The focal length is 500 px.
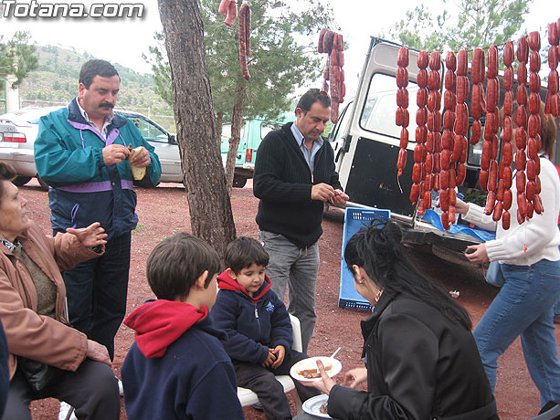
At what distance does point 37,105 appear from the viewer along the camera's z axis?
32.0 meters

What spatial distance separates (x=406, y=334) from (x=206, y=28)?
9.39 m

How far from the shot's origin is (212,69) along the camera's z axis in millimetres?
10249

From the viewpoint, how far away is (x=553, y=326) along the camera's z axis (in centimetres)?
302

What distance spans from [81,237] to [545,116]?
2.87 metres

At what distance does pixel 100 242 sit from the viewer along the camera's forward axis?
281 centimetres

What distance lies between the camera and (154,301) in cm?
181

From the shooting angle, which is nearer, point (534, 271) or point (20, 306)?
point (20, 306)

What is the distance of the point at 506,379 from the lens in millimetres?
4404

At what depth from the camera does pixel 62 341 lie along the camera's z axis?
2297 millimetres

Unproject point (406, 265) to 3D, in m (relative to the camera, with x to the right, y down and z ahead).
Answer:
(0.52, 0.23, 2.03)

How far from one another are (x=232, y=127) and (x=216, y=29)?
7.50ft

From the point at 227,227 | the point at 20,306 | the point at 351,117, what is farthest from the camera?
the point at 351,117

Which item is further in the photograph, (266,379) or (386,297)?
(266,379)

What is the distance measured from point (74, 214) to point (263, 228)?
1.24m

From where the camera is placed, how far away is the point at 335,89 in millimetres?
5020

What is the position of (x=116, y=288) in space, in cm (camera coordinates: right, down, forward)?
(-107, 51, 327)

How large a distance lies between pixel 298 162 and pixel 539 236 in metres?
1.61

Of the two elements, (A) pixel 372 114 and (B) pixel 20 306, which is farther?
(A) pixel 372 114

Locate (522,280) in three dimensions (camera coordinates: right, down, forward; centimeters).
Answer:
(143, 42, 292)

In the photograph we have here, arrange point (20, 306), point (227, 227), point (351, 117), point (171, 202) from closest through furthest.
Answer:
point (20, 306) < point (227, 227) < point (351, 117) < point (171, 202)

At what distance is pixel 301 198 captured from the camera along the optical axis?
3.39m

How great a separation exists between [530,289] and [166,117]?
29.3 m
